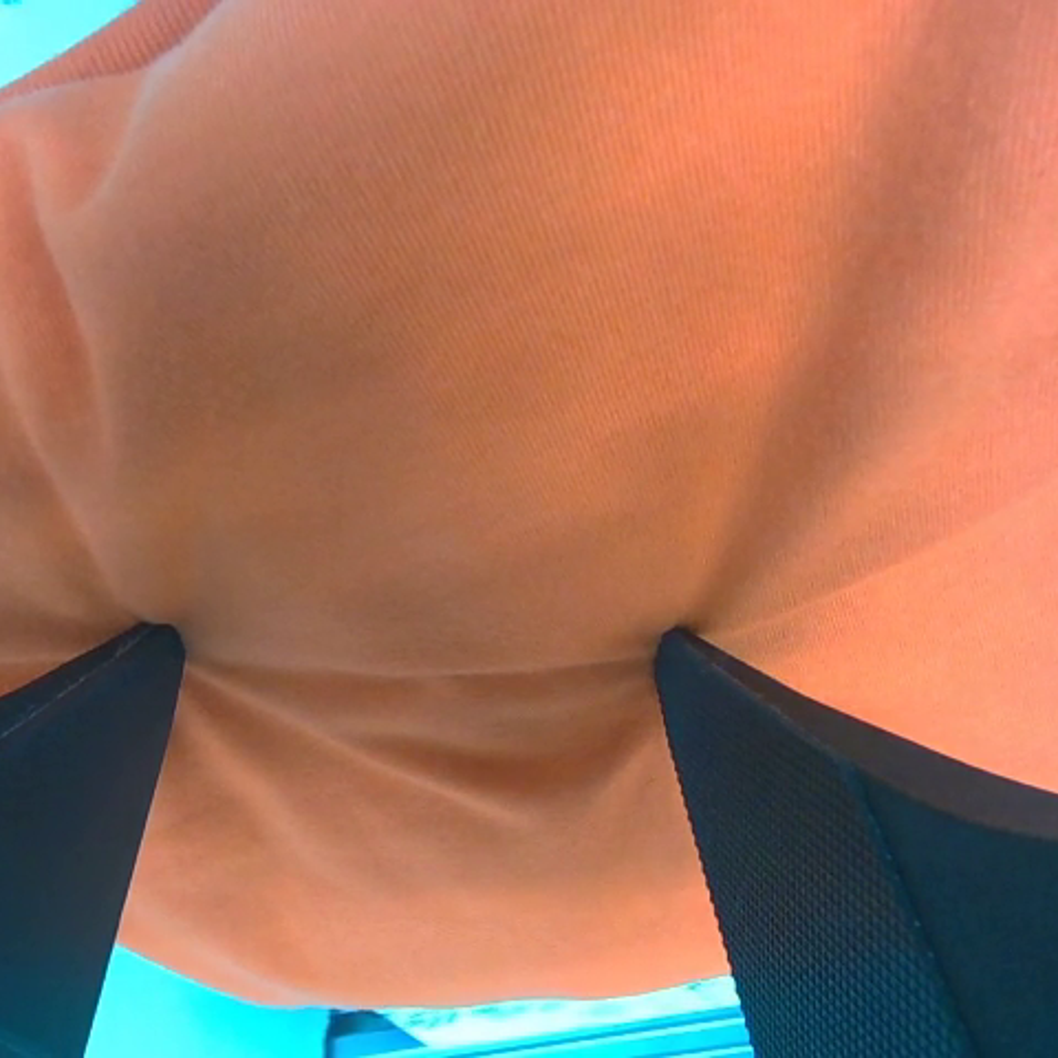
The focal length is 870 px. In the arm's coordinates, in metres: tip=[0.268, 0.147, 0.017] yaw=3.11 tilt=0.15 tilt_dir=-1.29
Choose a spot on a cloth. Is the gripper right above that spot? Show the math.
Cloth: pixel (424, 353)
Going straight down, the gripper lands at: (411, 641)
Offset right in the picture ≈ 0.002 m
Offset up in the picture ≈ 0.058 m
Picture right, in the arm's axes = (cos(yaw), sin(yaw)) = (cos(3.11), sin(3.11)) = (-1.000, 0.032)
Picture up, in the arm's axes = (-sin(yaw), cos(yaw)) = (-0.032, -1.000)
Move = offset right × picture right + offset up × picture up = 0.002 × (-1.000, 0.032) + 0.058 × (-0.032, -1.000) = (-0.004, -0.058) m
Goal = tip + move = (0.268, 0.147) + (-0.004, -0.058) = (0.264, 0.089) m
Length of the move = √((-0.004)² + (-0.058)²) = 0.058 m
Lined up (within 0.02 m)? 0.058 ≥ 0.02, so no
